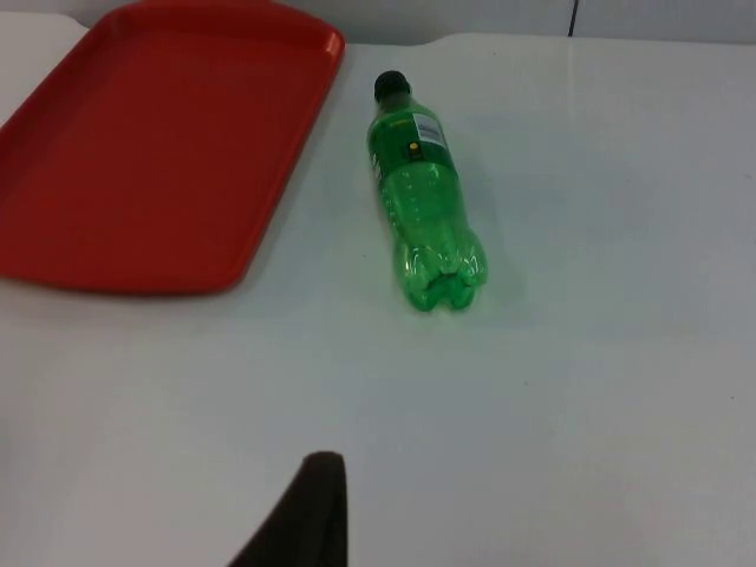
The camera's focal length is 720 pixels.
The breadth of the bottle at 440,259 is about 6 cm.
The red tray at 148,158 lies at roughly 60 cm from the camera.
